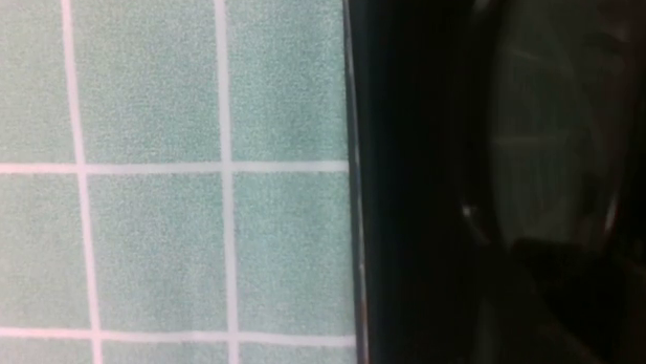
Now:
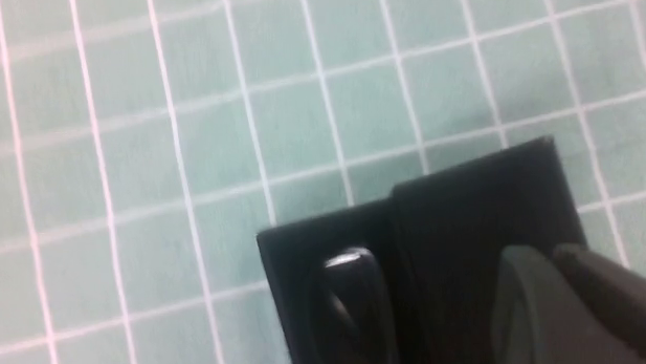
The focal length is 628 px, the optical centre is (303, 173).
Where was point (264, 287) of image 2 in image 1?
out of view
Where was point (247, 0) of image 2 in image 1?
out of view
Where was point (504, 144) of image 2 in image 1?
out of view
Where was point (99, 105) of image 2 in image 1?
out of view
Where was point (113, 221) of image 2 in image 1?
out of view
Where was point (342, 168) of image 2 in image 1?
out of view
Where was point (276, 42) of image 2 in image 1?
out of view
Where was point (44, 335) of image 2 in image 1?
out of view
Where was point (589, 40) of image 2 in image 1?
out of view
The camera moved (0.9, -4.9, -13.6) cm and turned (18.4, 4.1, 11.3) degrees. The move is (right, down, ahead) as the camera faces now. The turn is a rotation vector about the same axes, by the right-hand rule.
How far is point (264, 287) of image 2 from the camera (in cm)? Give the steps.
Same point in image 1: out of view, so can't triangulate
Depth by eye ≈ 30.5 cm
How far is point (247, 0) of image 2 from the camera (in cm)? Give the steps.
Same point in image 1: out of view, so can't triangulate
Depth by eye ≈ 33.0 cm
